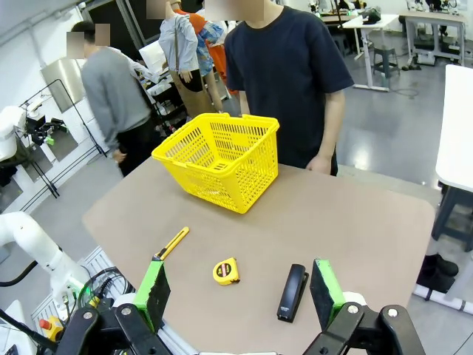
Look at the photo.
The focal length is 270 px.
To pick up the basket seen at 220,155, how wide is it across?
34.4 centimeters.
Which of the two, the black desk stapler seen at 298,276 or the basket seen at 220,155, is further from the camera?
The basket.
